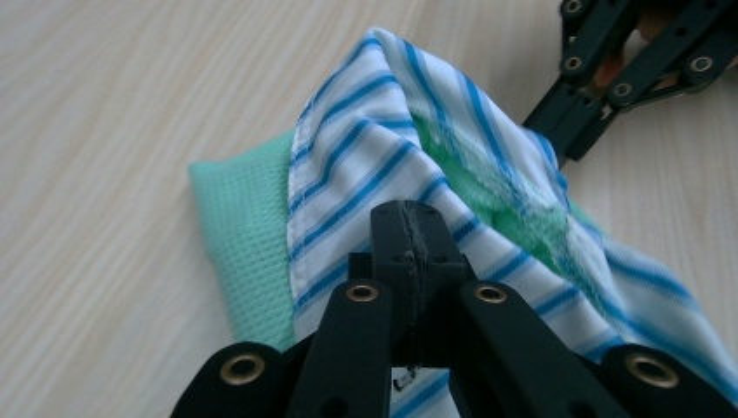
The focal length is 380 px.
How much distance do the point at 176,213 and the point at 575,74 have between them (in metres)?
0.170

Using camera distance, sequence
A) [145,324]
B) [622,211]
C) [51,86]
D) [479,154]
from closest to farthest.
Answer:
[479,154] → [145,324] → [622,211] → [51,86]

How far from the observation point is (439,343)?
0.076 m

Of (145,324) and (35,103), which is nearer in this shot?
(145,324)

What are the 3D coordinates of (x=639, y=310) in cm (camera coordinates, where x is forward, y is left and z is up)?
(10.4, -7.6, -2.9)

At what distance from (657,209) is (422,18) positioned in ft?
0.552

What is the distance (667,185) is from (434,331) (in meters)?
0.167

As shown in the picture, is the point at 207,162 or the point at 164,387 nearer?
the point at 164,387

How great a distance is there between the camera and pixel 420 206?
0.326ft

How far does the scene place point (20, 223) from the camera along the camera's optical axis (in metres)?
0.151

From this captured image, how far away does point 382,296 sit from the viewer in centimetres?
6.9

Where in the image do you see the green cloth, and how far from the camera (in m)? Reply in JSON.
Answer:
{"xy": [248, 235], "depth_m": 0.146}

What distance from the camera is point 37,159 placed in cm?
16.8

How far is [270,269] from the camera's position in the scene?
0.434ft

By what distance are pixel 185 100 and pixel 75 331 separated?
0.115 metres

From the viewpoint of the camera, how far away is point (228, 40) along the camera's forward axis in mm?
216

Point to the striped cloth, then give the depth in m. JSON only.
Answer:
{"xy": [366, 164], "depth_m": 0.114}

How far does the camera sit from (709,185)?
178mm

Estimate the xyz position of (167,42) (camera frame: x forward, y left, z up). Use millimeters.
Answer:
(213, 113, 94)
